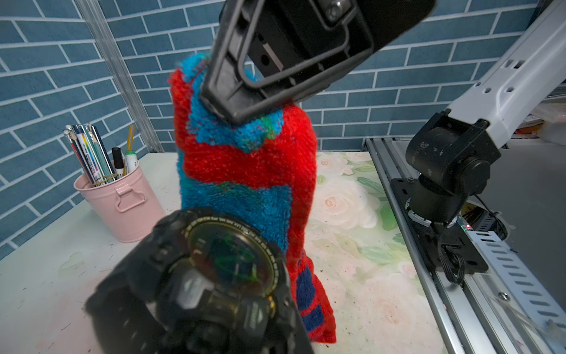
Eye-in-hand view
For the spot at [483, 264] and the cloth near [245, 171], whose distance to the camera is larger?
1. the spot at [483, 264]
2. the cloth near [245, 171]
1.
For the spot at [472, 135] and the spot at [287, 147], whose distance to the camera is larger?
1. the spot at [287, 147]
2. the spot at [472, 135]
2.
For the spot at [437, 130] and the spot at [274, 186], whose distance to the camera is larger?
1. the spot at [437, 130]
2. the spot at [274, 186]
1.
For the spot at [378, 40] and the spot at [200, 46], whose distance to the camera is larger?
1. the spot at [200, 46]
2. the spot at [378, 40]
1.
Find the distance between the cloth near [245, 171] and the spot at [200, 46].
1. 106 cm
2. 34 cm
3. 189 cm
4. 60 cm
4.
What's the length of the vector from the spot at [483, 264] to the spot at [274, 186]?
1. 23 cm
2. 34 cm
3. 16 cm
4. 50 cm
2.
